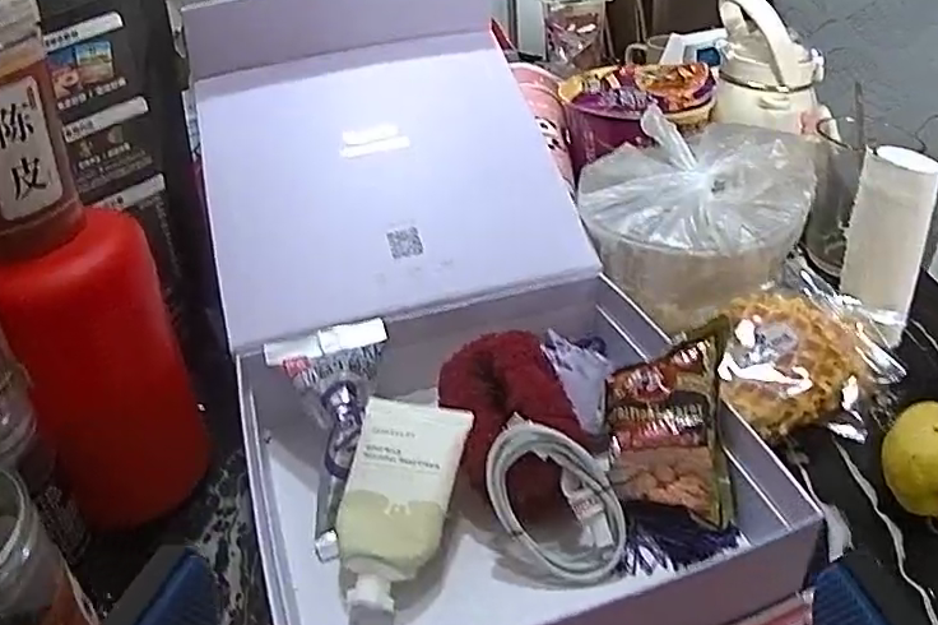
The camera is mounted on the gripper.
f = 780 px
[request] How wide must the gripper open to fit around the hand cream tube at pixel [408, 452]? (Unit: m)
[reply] 0.049m.
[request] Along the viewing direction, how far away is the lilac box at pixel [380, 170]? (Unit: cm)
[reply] 48.1cm.
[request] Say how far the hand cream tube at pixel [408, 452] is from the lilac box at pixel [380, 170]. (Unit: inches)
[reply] 7.9in.
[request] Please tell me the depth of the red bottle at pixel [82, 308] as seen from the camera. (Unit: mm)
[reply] 317mm.
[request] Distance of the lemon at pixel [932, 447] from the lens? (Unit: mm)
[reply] 340mm.
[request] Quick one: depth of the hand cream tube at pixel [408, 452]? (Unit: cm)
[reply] 36.3cm.
